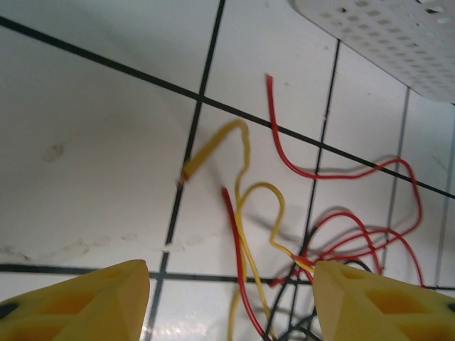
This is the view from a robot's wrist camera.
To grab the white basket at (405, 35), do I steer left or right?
From what I can see, right.
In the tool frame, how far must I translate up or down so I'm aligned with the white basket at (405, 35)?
It's 71 mm up in the gripper's frame.
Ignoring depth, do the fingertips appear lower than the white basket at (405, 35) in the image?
Yes.
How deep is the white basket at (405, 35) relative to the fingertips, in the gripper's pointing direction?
120 mm or so.
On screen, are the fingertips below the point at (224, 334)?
No.
